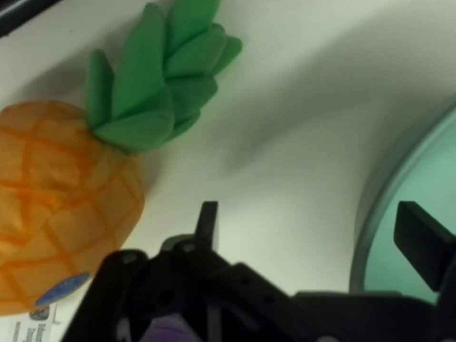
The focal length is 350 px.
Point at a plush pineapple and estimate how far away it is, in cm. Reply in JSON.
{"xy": [38, 186], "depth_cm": 12.5}
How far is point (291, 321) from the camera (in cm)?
7.5
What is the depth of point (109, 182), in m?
0.144
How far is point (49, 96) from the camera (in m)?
0.181
